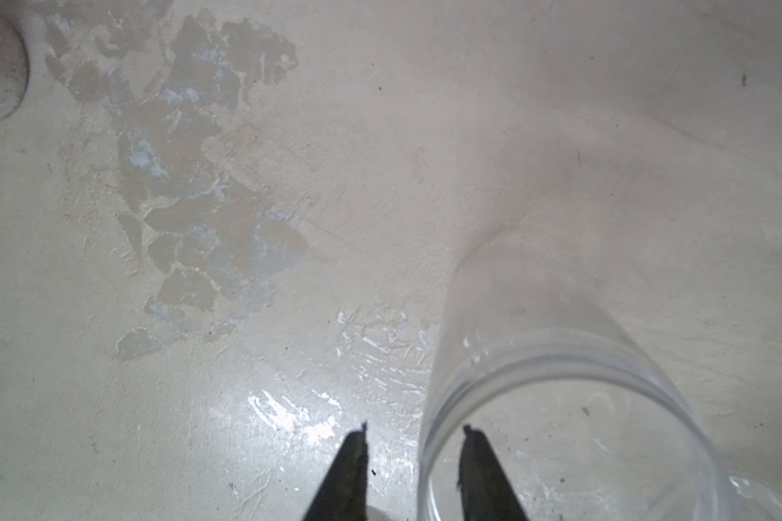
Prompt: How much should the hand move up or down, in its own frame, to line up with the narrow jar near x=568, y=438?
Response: Down 9.1 cm.

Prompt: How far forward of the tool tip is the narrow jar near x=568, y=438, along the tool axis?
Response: 7.8 cm.

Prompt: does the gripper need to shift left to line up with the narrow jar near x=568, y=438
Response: No.

